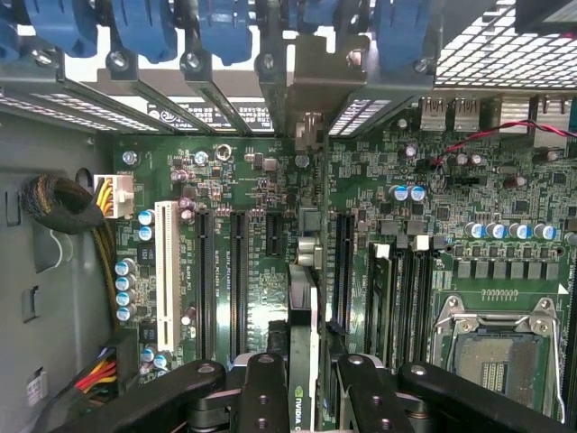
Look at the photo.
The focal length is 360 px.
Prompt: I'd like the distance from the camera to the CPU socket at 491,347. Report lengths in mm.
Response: Around 214 millimetres.

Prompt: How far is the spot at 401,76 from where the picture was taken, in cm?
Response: Around 9.5 centimetres.

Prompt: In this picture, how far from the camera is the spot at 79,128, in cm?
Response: Around 17.7 centimetres.

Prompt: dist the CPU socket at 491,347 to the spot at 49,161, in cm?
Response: Around 26.2 centimetres.

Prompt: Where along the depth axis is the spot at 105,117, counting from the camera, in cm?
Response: Around 15.3 centimetres.

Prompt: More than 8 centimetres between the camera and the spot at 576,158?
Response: Yes.

